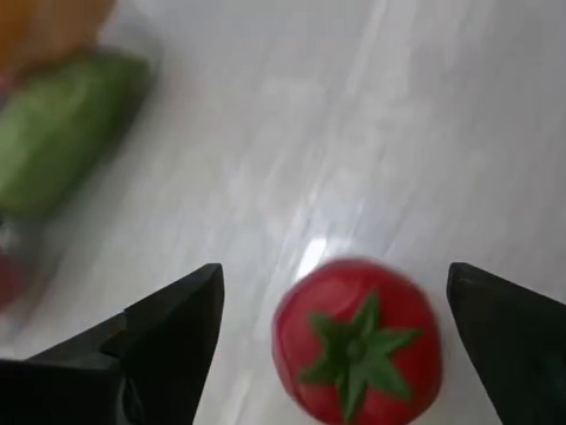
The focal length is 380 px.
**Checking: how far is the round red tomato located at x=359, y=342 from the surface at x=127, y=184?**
Roughly 189 millimetres

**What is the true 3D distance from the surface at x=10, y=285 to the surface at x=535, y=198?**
Roughly 292 millimetres

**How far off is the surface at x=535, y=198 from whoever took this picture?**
Roughly 197 millimetres

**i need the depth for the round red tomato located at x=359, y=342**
Roughly 148 millimetres

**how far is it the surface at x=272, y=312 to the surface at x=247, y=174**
Roughly 86 millimetres

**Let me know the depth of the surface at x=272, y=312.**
Roughly 219 millimetres

